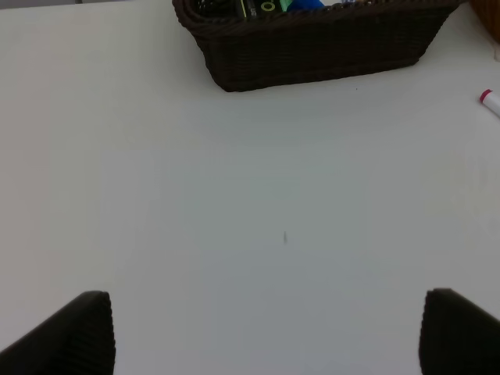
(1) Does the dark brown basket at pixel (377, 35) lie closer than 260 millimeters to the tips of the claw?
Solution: No
